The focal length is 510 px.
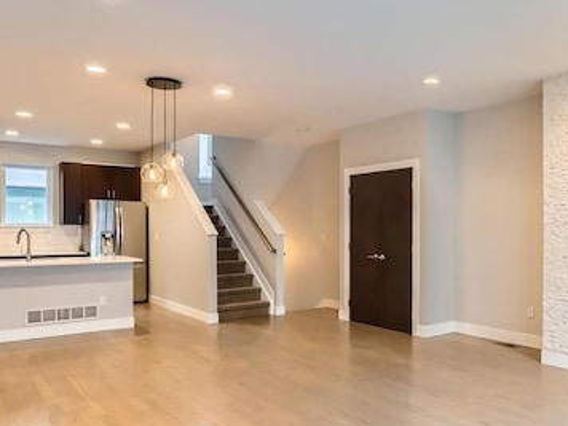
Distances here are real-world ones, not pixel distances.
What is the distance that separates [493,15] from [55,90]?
4297mm

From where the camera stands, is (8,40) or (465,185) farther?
(465,185)

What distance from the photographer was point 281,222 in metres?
9.00

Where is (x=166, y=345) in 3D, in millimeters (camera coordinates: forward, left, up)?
(5825, 1277, -1481)

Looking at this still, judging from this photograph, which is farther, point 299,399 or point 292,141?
point 292,141

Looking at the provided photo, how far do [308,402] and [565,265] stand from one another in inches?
105

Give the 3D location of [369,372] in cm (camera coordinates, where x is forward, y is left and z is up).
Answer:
(450, -78, -144)

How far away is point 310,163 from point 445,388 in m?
5.35

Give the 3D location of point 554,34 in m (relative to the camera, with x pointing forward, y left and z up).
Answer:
(3.60, -1.97, 1.30)

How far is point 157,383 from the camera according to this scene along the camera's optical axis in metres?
4.37

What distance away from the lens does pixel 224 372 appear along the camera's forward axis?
4.65 metres

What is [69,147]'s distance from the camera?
962 cm

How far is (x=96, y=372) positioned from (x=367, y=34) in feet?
12.1

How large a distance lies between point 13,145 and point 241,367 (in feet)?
21.1

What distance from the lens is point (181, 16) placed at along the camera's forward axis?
11.8 feet

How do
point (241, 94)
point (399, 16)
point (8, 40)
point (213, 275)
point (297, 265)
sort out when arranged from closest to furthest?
1. point (399, 16)
2. point (8, 40)
3. point (241, 94)
4. point (213, 275)
5. point (297, 265)

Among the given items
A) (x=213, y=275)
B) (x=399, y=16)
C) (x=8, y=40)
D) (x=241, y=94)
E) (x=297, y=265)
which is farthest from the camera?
(x=297, y=265)

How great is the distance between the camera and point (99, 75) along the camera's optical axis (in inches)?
197

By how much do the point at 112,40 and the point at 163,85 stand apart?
3.69 feet

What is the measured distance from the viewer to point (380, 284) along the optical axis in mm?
6557

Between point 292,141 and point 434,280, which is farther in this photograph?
point 292,141

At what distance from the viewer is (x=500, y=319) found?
562cm

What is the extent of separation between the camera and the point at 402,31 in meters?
3.70
